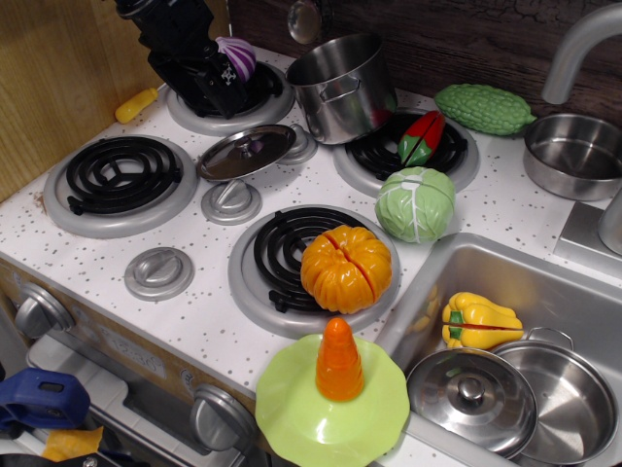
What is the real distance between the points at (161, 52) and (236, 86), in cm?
6.3
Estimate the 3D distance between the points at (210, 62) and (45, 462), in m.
0.30
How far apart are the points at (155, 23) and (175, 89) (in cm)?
8.3
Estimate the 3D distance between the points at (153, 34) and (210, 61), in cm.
4.7
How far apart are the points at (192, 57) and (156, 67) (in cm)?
6.4
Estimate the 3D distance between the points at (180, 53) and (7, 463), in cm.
30.7
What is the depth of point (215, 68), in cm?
44.7
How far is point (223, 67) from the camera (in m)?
0.44
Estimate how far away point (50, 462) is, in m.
0.26
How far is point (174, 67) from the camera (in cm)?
49.3
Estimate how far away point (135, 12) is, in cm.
41.7
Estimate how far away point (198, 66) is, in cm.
46.3
